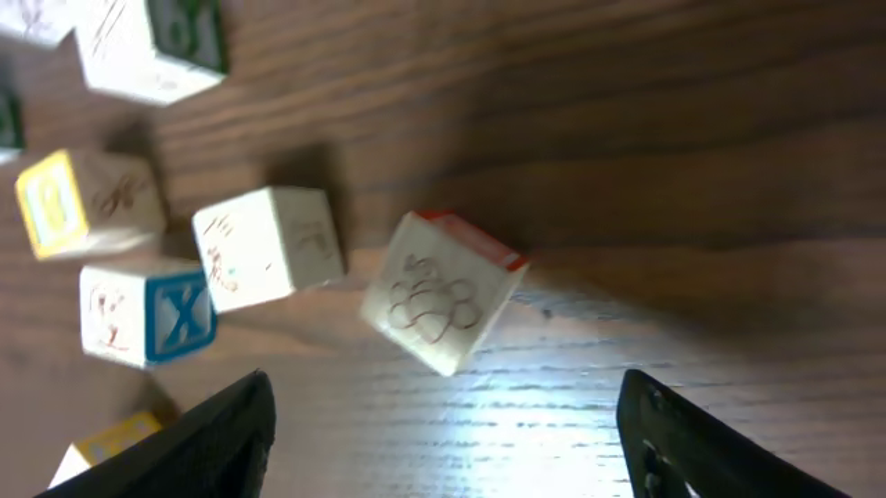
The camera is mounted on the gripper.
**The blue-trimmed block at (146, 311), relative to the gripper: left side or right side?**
left

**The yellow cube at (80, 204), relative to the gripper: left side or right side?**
left

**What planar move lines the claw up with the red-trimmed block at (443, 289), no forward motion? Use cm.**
0.1 centimetres right / 1.7 centimetres up

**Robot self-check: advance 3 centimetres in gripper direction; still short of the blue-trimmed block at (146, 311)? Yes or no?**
yes

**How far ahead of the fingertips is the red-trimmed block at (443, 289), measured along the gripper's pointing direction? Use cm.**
2.3 centimetres

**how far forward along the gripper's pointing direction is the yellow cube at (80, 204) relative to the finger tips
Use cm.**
6.8 centimetres

